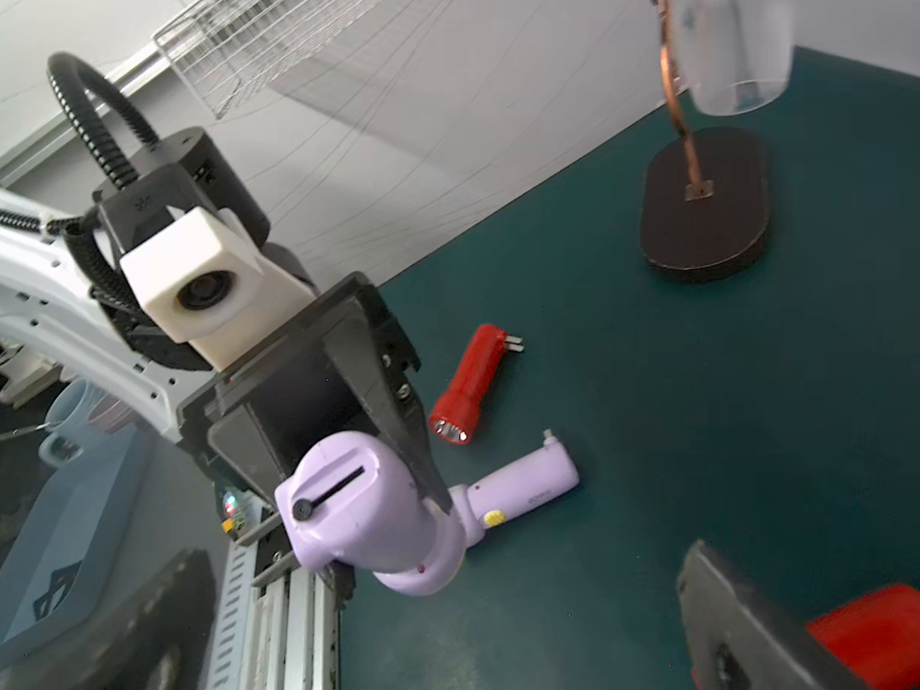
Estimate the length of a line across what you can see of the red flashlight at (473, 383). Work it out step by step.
True span ≈ 12.7 cm
Endpoints: (442, 437), (504, 332)
Apparent span = √((504 - 442)² + (437 - 332)²) = 122 px
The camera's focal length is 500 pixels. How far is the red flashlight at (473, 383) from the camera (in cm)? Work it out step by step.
Depth = focal length × true span / apparent span = 500 × 12.7 / 122 = 52.0 cm
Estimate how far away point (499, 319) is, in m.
0.599
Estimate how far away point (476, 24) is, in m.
0.677
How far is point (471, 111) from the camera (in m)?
0.731
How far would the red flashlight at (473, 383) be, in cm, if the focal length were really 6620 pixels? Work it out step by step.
Depth = focal length × true span / apparent span = 6620 × 12.7 / 122 = 689.1 cm
